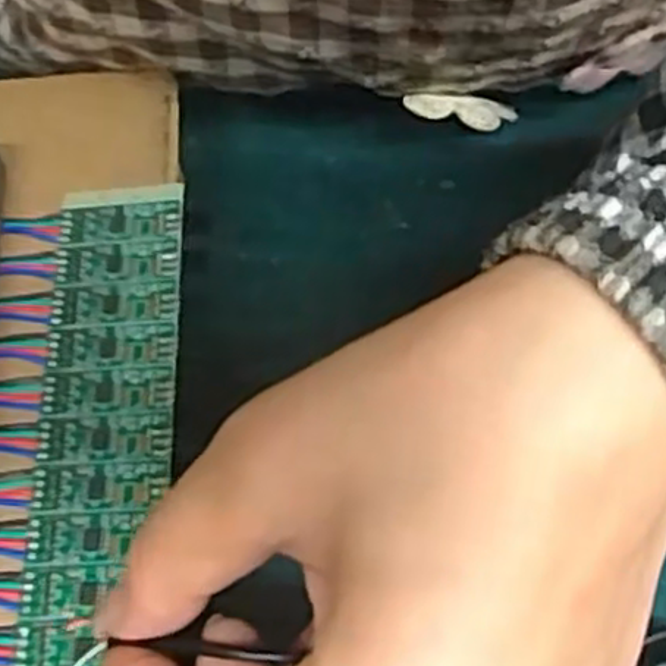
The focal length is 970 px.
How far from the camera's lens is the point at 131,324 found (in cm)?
23.9

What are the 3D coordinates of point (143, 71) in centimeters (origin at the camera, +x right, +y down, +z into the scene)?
(-5.4, -7.4, 27.5)

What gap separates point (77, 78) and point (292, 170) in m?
0.070

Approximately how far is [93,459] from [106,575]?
0.092 ft

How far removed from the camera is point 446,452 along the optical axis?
0.495 feet

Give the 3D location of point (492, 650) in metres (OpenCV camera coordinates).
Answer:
(0.023, 0.047, 0.143)

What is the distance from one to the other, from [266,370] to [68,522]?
0.080 m

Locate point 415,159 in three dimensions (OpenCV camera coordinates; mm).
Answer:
(25, -53, 305)

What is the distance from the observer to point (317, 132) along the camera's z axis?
1.015 ft

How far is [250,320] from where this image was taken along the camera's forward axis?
0.282 meters

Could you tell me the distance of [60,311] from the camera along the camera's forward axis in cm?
24.2

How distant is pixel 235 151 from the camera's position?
0.304 metres

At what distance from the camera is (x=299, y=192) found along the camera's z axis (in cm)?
30.0

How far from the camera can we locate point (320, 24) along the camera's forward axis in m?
0.223

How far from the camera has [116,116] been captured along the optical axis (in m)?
0.271
